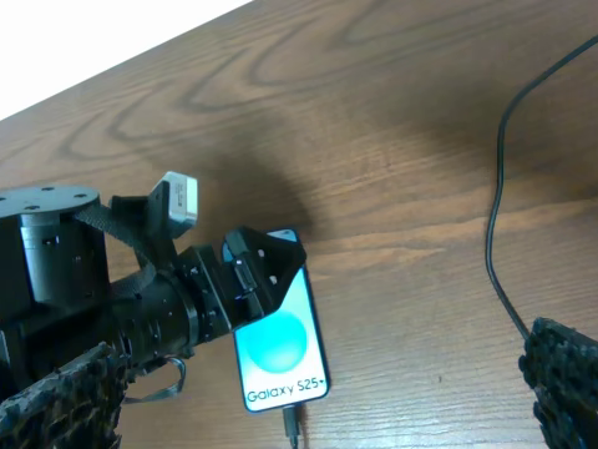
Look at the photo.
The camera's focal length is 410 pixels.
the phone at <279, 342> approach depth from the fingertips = 22 cm.
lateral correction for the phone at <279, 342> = Left.
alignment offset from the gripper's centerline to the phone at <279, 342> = Left 3 cm; down 19 cm.
